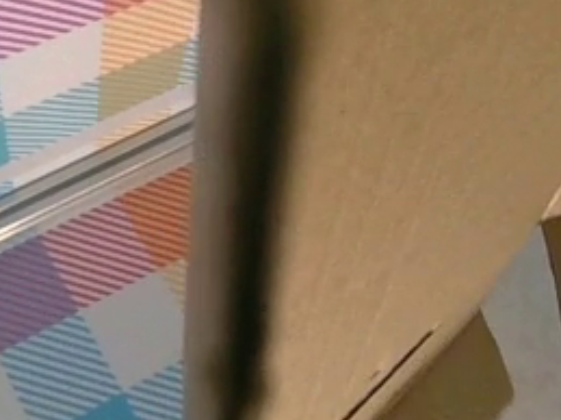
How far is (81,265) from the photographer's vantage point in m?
0.823

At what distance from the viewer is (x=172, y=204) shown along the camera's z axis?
2.842ft

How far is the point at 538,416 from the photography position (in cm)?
69.0

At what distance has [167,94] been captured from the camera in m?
0.809

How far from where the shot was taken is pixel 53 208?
0.819 meters

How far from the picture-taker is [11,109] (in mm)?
659

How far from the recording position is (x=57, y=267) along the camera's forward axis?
2.677ft

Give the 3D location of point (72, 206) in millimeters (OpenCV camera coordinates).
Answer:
(-208, -3, 834)

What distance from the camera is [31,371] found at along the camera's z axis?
0.776 meters

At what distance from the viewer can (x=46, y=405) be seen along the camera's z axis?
76.9 cm

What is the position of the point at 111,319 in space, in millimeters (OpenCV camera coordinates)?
(-163, 105, 811)

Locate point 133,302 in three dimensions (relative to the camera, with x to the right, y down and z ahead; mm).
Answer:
(-144, 89, 822)
